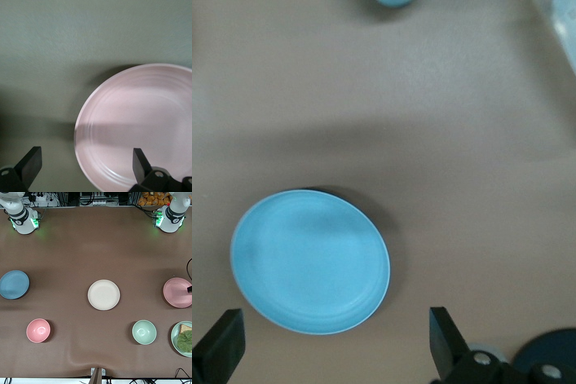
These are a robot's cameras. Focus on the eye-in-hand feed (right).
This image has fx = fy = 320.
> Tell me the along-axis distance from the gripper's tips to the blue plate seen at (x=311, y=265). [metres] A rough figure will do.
Approximately 0.25 metres.
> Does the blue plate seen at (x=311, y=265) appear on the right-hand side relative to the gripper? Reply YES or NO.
NO
